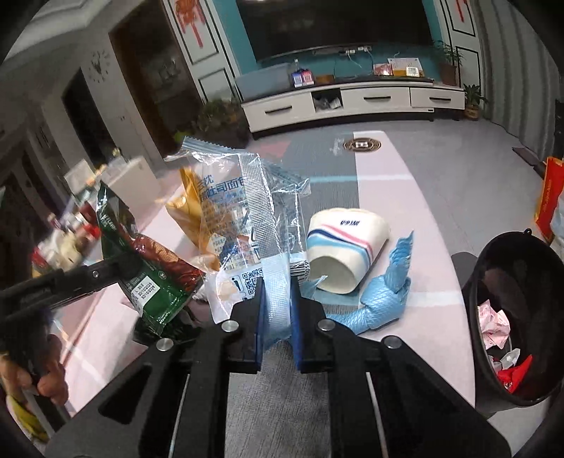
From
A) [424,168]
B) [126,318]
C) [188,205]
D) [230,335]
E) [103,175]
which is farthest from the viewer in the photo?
[424,168]

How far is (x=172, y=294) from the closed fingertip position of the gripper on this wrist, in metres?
0.074

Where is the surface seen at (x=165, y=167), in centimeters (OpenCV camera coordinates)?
(-139.6, -76.2, 234.1)

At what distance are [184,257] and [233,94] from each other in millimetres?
2082

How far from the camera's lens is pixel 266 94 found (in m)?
1.601

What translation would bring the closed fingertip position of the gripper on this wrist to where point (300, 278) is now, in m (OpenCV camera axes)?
(0.011, -0.009, -0.010)

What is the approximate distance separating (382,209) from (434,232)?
78mm

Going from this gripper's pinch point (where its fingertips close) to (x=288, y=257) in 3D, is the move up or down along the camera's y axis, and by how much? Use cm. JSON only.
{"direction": "up", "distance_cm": 2.1}

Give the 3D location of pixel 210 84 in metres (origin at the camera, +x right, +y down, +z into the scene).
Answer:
(-0.696, -1.471, 1.766)

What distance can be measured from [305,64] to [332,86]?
15.97 inches

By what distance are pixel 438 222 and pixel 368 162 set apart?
60.2 cm

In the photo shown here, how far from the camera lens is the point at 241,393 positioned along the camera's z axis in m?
0.152

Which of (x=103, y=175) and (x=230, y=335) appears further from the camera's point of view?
(x=103, y=175)

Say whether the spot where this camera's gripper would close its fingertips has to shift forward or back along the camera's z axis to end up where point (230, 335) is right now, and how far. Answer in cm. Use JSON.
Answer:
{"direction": "back", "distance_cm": 5.7}

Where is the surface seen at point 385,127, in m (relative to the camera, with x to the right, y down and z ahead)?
(0.836, -0.801, 1.437)

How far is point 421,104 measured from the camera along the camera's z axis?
131.4 centimetres

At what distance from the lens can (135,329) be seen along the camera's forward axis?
0.168m

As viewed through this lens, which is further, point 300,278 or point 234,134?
point 234,134

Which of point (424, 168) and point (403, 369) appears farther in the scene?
point (424, 168)

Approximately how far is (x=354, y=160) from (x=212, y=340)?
382 mm

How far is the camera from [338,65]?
1473 mm

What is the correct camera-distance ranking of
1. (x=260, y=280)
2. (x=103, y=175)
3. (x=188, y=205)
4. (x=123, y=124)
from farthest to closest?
(x=123, y=124) → (x=103, y=175) → (x=188, y=205) → (x=260, y=280)

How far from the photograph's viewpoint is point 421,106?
1.326 metres

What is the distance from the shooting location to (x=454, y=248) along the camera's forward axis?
0.599m

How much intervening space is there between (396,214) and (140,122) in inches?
118.99

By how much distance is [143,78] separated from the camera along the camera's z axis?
1936mm

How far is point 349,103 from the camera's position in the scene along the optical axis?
1.489m
